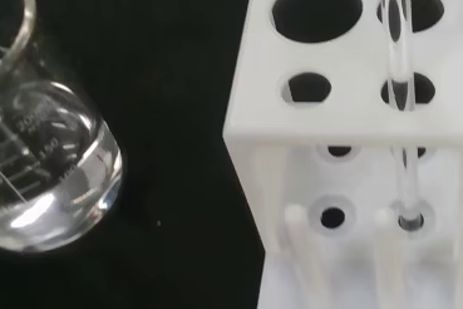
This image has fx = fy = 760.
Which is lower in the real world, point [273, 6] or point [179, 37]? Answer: point [179, 37]
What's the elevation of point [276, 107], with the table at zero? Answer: approx. 87 millimetres
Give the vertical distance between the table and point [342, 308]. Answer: approx. 0 millimetres
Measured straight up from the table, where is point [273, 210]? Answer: approx. 39 millimetres
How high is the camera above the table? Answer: approx. 269 millimetres
